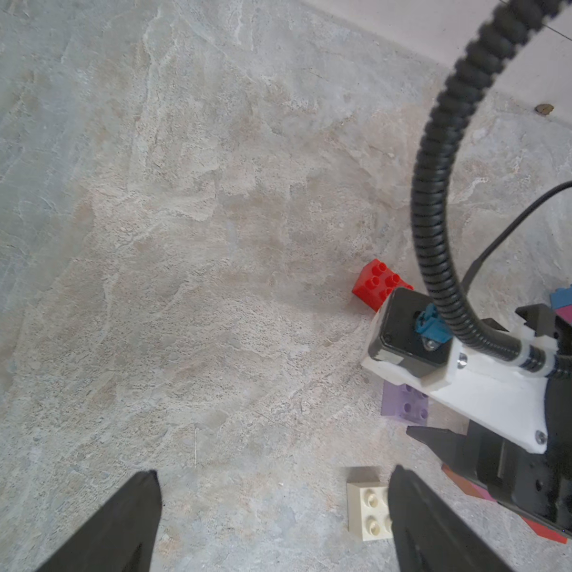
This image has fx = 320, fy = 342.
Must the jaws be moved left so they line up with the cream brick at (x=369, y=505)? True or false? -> false
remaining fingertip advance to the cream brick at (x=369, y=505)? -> That'd be 7.6 cm.
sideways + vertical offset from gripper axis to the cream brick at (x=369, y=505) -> It's 6.6 cm right and 13.3 cm down in the gripper's frame.
